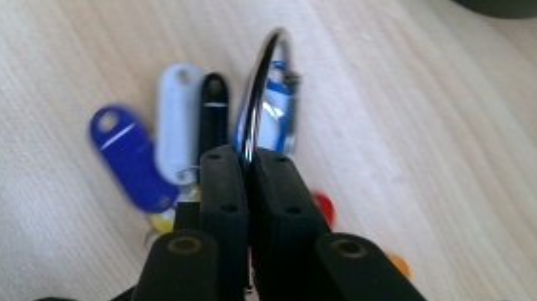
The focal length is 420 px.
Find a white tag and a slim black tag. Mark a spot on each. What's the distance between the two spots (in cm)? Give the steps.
White tag: at (176, 120), depth ≈ 15.8 cm
Slim black tag: at (216, 111), depth ≈ 15.7 cm
Difference in the image plane ≈ 1.6 cm
Depth difference = 15.8 - 15.7 = 0.1 cm
Total distance = √(difference in the image plane² + depth difference²) = √(1.6² + 0.1²) = 1.6 cm
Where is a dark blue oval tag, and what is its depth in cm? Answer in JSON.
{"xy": [132, 157], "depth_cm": 16.0}
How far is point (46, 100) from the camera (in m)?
0.163
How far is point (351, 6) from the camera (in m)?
0.179
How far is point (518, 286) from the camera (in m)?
0.213
